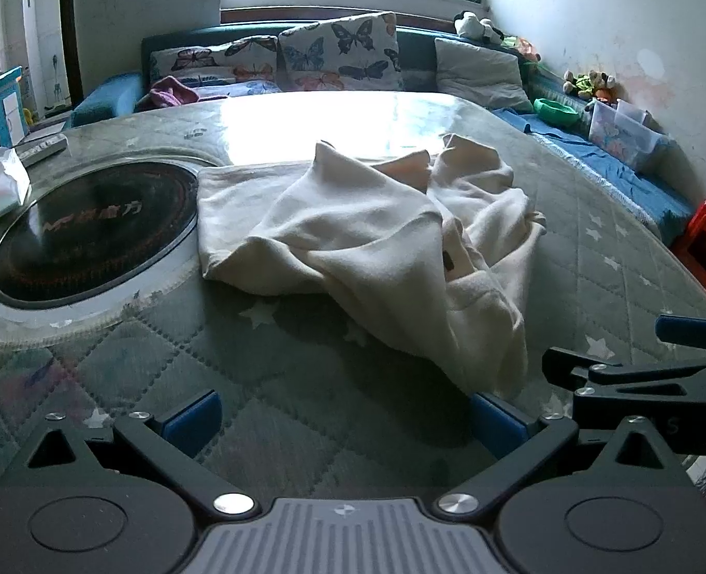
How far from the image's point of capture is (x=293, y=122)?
486 millimetres

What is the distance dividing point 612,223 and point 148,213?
0.500 meters

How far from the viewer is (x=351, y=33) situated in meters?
1.641

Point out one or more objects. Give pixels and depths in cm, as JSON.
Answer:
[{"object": "cream garment", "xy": [364, 242], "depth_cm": 21.6}, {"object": "counter", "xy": [291, 423], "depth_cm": 17.9}, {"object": "round black hob", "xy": [95, 231], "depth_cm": 28.3}]

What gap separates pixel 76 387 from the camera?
17.3 centimetres

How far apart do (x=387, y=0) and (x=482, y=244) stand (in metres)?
2.878

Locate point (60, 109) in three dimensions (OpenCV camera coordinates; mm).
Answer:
(-3070, -1916, 2861)

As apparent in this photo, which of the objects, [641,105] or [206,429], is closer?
[206,429]

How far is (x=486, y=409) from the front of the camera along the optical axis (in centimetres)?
12.6

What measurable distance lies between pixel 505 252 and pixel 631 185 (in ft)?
5.306

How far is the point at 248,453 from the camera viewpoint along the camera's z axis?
16.4cm

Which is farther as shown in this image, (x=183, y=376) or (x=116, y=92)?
(x=116, y=92)

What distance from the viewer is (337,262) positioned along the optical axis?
211 millimetres

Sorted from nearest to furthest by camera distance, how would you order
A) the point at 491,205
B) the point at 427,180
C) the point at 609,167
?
the point at 491,205
the point at 427,180
the point at 609,167

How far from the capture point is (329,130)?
0.469m

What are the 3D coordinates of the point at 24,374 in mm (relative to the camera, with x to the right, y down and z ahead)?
(-204, 53, 170)

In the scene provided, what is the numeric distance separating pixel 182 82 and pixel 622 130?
217.3 centimetres

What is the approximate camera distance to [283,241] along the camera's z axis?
23.6 centimetres
